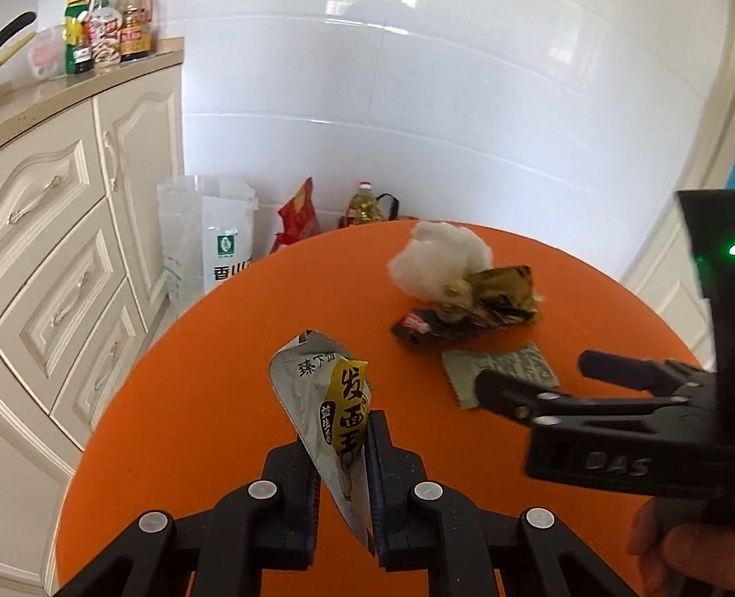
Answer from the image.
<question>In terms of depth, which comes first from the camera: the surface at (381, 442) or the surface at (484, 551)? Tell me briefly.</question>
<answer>The surface at (484, 551) is closer to the camera.</answer>
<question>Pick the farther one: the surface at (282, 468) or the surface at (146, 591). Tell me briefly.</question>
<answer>It's the surface at (282, 468).</answer>
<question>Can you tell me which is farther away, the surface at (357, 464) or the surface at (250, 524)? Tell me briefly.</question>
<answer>The farther one is the surface at (357, 464).</answer>
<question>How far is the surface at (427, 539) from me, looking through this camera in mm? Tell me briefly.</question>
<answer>The surface at (427, 539) sits about 59 mm away.</answer>
